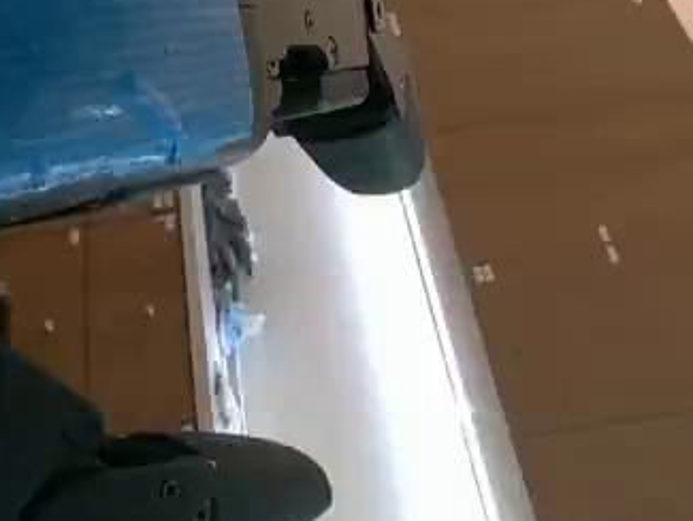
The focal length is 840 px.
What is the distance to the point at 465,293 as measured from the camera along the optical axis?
2.041 meters

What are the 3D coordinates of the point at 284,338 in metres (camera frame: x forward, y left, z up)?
(2.435, 0.183, -0.229)

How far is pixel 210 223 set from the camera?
99.84 inches

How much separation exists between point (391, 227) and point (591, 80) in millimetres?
699

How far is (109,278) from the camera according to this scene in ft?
7.062

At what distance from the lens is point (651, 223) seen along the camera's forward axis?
212.2cm

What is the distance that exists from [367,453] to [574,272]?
2.322 feet

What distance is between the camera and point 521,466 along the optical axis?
1.748 metres

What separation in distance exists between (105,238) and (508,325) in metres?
1.074

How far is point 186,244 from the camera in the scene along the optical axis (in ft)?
7.292

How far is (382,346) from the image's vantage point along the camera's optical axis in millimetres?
2401

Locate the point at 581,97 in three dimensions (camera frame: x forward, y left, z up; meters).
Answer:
(2.401, -0.637, 0.440)

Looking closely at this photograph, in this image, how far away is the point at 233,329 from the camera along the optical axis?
2370 mm

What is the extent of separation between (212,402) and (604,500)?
89.2 centimetres

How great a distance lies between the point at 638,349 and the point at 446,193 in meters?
0.629

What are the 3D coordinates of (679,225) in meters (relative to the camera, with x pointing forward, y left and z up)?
(2.111, -0.803, 0.080)

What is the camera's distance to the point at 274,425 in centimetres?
227.3

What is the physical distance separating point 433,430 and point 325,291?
548 millimetres
